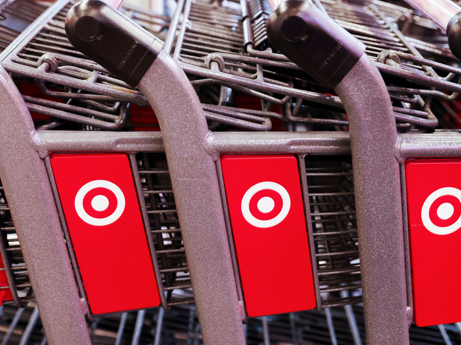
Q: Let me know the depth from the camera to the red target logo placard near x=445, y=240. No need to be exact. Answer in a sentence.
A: The estimated depth of the red target logo placard near x=445, y=240 from the camera is 672mm.
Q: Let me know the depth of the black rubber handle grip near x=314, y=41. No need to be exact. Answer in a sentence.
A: The estimated depth of the black rubber handle grip near x=314, y=41 from the camera is 564mm.
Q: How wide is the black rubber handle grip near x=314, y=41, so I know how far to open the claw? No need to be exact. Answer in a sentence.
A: In reality, the black rubber handle grip near x=314, y=41 is 54mm wide.
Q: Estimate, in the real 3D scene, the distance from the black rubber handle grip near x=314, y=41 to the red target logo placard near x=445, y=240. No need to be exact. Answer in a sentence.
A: The real-world distance between the black rubber handle grip near x=314, y=41 and the red target logo placard near x=445, y=240 is approximately 289mm.
